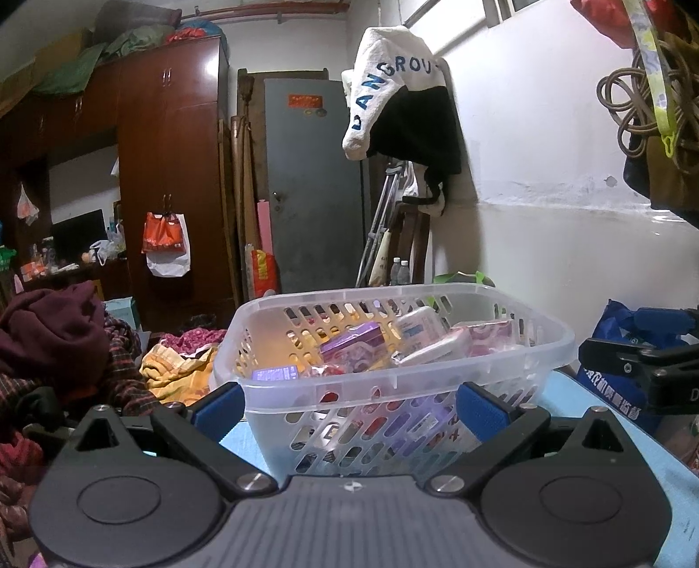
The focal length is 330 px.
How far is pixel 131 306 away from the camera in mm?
1907

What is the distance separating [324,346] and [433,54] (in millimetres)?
1507

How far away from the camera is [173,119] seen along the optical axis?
1840mm

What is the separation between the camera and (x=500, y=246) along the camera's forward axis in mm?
1066

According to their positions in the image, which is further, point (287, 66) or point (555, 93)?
point (287, 66)

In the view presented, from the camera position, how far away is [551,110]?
710 mm

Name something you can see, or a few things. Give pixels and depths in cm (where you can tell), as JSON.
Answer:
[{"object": "purple box", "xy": [354, 345], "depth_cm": 32.6}, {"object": "white pack", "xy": [431, 347], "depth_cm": 24.4}, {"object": "clear plastic basket", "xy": [547, 345]}]

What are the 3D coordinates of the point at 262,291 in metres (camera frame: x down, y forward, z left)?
(0.055, 2.436, 0.657)

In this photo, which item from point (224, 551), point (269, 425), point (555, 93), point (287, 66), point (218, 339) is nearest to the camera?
point (224, 551)

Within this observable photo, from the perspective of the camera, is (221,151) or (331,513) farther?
(221,151)

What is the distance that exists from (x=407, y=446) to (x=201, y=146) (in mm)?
2290

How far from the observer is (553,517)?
3.9 cm

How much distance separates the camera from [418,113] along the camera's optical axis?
1.135 m

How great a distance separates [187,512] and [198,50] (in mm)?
2658

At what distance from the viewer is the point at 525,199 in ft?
2.961

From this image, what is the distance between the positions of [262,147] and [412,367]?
260.1 centimetres

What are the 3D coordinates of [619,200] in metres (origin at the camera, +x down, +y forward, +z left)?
(-0.215, 0.558, -0.634)

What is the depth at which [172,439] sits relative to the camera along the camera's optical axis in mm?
72
